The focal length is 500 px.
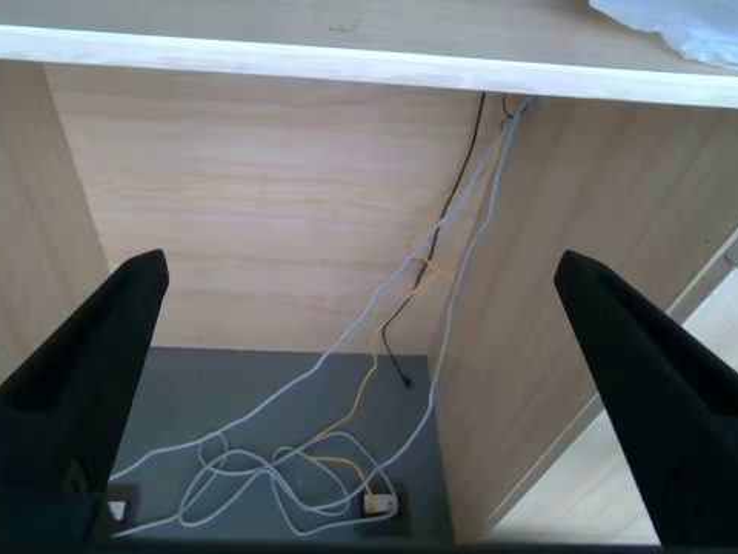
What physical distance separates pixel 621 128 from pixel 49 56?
530 mm

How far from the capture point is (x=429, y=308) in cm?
111.7

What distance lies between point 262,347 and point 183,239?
14.33 inches

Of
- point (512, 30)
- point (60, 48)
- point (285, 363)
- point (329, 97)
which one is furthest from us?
point (285, 363)

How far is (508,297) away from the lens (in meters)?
0.81

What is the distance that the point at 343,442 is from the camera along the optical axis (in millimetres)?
1082

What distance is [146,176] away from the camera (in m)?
0.83

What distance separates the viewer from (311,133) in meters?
0.81

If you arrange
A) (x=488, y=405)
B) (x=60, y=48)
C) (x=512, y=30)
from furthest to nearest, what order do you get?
(x=488, y=405), (x=512, y=30), (x=60, y=48)

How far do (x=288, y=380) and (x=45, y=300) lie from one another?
0.56 m

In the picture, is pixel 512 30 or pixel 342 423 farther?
pixel 342 423

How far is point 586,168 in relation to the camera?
0.62 metres

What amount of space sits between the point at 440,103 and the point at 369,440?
2.302ft

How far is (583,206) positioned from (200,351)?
2.909 ft

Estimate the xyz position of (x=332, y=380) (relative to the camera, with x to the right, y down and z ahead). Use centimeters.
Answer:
(-8.6, 24.4, 116.4)

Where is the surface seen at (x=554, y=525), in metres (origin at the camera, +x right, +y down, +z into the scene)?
(0.310, 0.420, 0.866)

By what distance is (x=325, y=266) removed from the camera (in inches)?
40.12

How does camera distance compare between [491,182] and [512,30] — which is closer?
[512,30]

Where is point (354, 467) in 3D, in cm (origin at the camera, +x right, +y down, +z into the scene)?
(-3.3, 40.2, 105.5)

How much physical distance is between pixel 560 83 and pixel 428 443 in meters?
0.94

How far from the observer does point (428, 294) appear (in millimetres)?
1089

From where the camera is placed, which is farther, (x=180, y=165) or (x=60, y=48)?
(x=180, y=165)

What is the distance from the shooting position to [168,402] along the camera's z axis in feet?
3.52
